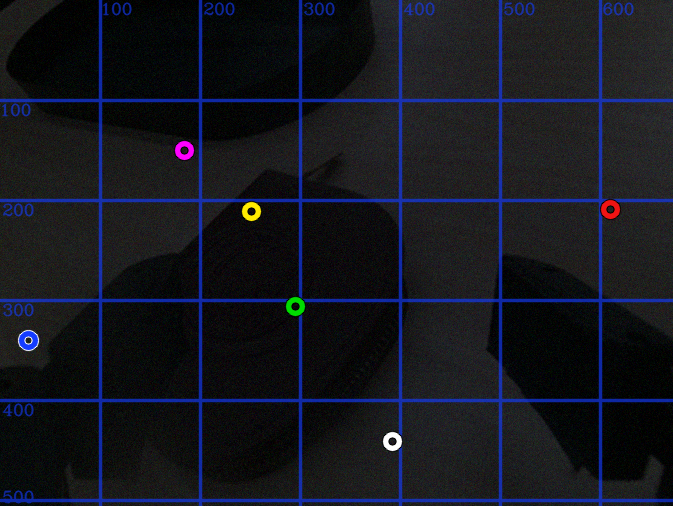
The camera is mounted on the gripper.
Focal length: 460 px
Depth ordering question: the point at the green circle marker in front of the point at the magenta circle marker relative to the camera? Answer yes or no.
Yes
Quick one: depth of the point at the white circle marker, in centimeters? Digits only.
14.3
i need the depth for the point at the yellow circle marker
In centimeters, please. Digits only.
17.7
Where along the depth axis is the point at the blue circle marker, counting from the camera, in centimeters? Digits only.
19.6
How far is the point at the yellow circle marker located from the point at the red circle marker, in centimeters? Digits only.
13.3
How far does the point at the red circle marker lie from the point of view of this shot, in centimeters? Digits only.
17.5
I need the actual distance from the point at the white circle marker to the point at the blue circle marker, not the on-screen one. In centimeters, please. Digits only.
16.7
